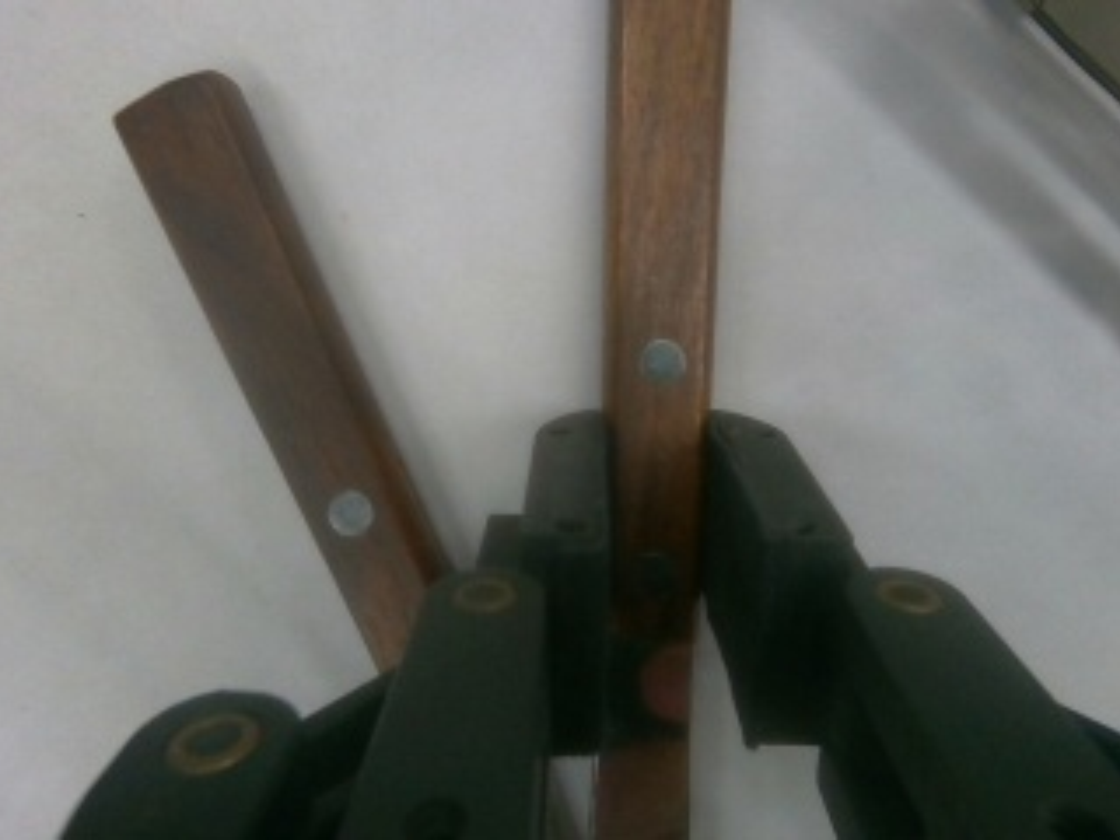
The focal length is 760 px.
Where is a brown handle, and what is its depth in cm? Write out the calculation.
Pixel: (187, 131)
Endpoints: (244, 390), (349, 342)
Span in pixels = √((349 − 244)² + (390 − 342)²) = 115 px
Actual span ≈ 1.5 cm
Depth = focal length × actual span / span in pixels = 760 × 1.5 / 115 = 9.9 cm
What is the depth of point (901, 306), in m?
0.110
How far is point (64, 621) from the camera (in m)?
0.112
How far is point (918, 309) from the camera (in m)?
0.110
